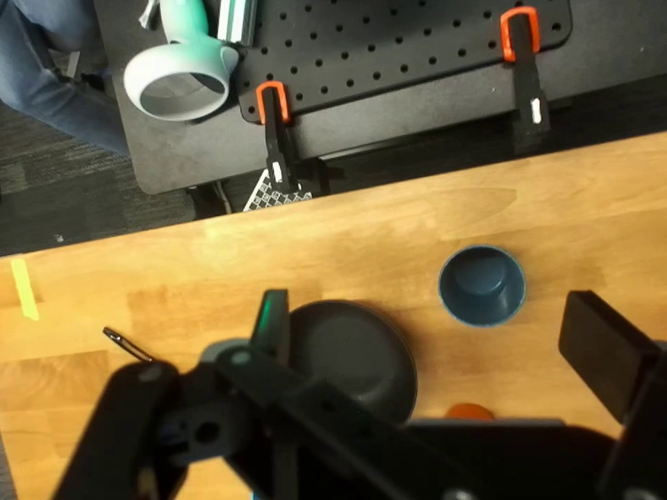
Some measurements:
farther object (the navy cup at pixel [481, 285] | the black perforated stand at pixel [368, 55]): The navy cup
spatial distance the black bowl at pixel [361, 348] to the black perforated stand at pixel [368, 55]: 31.6 centimeters
which nearer the spot at pixel [651, 29] or the spot at pixel [200, 128]: The spot at pixel [651, 29]
the black bowl at pixel [361, 348] depth estimate: 58.9 centimeters
the spot at pixel [437, 346] depth value: 56.8 centimeters
the spot at pixel [253, 219] depth estimate: 60.6 centimeters
the spot at pixel [9, 332] depth estimate: 73.3 centimeters
